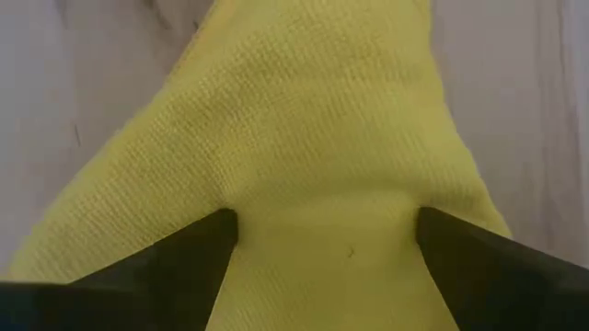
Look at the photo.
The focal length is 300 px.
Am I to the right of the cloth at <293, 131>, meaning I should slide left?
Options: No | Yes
Yes
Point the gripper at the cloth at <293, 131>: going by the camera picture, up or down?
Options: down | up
up
